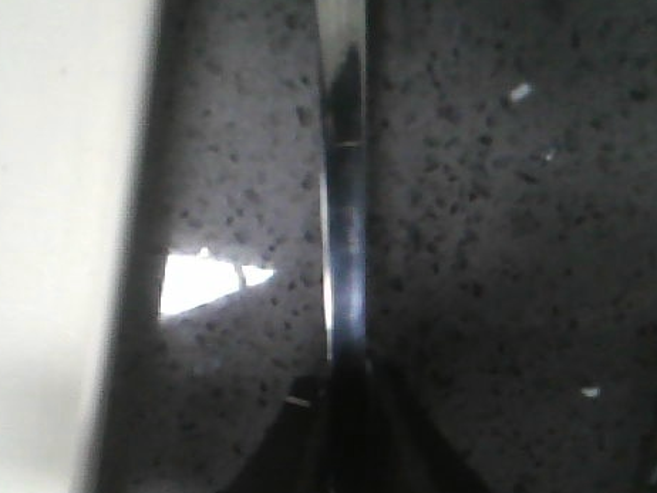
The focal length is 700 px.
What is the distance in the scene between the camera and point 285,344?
126 mm

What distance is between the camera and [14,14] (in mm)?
117

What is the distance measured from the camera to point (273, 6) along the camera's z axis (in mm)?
117

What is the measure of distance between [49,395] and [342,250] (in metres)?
0.058

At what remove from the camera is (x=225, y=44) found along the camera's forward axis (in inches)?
4.66

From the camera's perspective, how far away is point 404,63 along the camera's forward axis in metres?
0.118

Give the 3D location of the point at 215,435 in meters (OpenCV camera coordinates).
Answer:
(-0.020, 0.034, 0.128)

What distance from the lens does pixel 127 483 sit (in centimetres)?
13.0

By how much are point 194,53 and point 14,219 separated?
4.2 cm

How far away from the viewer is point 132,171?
0.118 meters

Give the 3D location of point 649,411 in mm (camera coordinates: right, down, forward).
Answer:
(57, 29, 125)

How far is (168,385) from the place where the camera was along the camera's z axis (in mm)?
127

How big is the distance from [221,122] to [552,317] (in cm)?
6.7

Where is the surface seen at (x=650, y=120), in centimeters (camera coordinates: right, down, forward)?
(5.4, -2.1, 11.8)

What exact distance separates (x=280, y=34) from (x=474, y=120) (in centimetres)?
3.6

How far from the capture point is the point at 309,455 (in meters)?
0.087

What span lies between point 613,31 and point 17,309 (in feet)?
0.368

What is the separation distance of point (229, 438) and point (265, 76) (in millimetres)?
65
